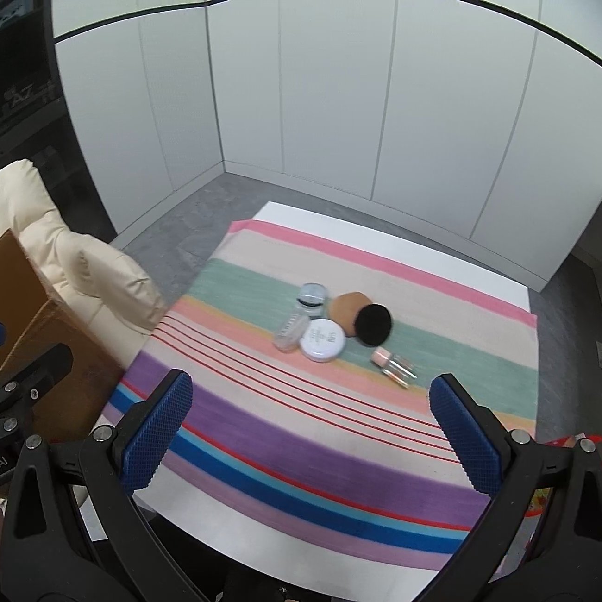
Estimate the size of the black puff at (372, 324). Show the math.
True size ~ 5.3 cm
Opposite edges: (366, 344), (379, 305)
Size in the image = sqrt((379 - 366)**2 + (344 - 305)**2) = 41 px
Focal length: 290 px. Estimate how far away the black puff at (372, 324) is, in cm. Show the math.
Depth = focal length * true size / size in the image = 290 * 5.3 / 41 = 37.5 cm
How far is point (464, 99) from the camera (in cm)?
69.2
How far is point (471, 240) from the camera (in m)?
1.068
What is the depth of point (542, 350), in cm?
83.2
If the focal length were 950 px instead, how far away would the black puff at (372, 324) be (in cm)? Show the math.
Depth = focal length * true size / size in the image = 950 * 5.3 / 41 = 122.8 cm
